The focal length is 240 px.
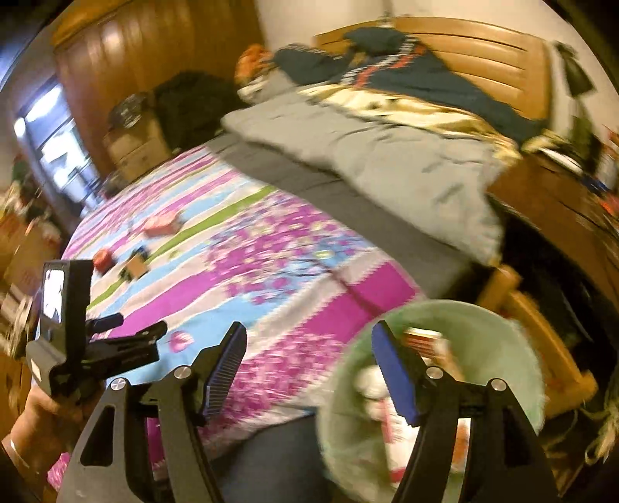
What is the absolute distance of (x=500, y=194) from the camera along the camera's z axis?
0.28m

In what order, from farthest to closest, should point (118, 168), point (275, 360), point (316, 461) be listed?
1. point (118, 168)
2. point (275, 360)
3. point (316, 461)

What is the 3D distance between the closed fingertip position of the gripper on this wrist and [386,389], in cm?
18.8

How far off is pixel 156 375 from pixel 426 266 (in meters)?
0.47

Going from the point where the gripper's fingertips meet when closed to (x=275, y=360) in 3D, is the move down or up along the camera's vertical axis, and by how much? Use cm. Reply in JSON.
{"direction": "down", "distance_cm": 8.9}

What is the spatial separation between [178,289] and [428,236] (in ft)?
1.57

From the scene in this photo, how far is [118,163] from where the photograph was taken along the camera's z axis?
124.6 cm

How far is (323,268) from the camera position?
1.223ft

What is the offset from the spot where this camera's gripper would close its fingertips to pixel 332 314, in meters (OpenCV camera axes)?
(0.030, 0.033, 0.188)

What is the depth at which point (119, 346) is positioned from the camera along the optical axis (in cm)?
15.3

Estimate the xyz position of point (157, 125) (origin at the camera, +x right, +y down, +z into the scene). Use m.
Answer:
(-1.117, -1.019, 1.267)

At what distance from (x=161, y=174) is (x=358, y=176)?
3.452 feet

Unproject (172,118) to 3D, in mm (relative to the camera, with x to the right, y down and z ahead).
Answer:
(-1034, -1094, 1329)

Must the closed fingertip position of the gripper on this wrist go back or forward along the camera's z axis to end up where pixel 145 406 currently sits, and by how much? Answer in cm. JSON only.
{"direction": "back", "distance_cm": 7.0}

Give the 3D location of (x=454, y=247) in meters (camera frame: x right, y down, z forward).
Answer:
(0.257, -0.028, 0.365)

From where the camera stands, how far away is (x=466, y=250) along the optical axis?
0.34 meters

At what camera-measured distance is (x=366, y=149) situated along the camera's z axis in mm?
476

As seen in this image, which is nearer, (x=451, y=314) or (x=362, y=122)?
(x=451, y=314)

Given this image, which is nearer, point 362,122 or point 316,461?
point 316,461

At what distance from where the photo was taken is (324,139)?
0.57 m

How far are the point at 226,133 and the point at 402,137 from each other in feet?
4.08

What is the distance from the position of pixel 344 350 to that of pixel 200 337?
217 mm

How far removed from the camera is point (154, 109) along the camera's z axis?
122.2cm

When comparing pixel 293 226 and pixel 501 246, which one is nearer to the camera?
pixel 501 246

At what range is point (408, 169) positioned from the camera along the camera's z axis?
40.4 centimetres

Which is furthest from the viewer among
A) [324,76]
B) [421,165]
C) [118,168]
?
[118,168]

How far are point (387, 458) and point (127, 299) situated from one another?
0.56 metres
